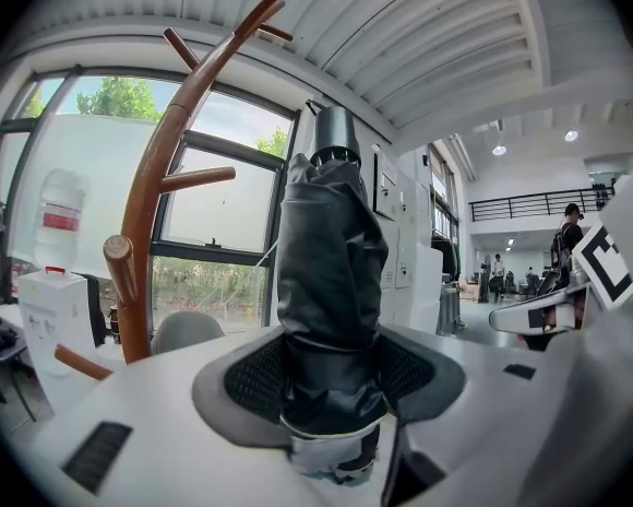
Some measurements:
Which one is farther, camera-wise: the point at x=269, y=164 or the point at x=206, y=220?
point at x=269, y=164
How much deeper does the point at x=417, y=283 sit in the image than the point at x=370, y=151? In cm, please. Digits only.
26.6
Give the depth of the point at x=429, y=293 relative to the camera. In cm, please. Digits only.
129.0
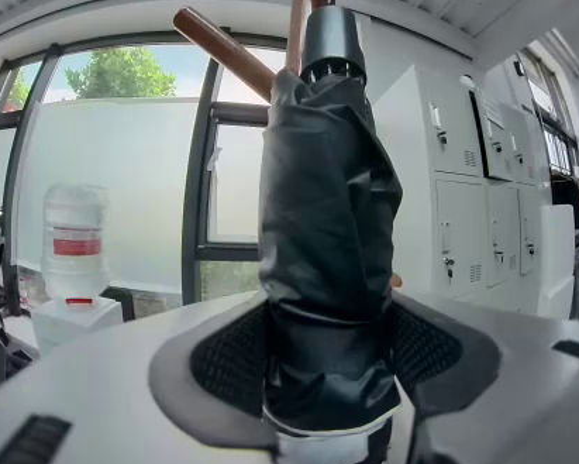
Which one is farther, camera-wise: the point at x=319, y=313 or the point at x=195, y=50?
point at x=195, y=50
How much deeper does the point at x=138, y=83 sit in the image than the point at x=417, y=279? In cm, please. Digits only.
46.0
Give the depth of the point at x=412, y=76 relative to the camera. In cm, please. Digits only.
60.2
